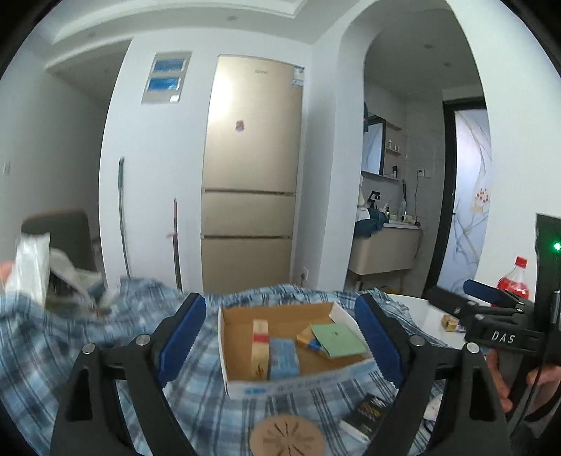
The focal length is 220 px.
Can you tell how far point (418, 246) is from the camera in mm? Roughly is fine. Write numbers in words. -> One thousand six hundred ninety-two millimetres
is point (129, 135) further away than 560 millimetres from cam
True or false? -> True
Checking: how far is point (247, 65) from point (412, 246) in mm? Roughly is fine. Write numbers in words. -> One thousand eight hundred eighty-five millimetres
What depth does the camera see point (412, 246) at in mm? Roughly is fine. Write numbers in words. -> One thousand six hundred seventy-one millimetres
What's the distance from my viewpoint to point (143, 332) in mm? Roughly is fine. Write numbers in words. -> Two hundred sixty-eight millimetres
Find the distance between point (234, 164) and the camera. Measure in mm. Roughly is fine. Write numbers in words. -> One thousand sixty millimetres
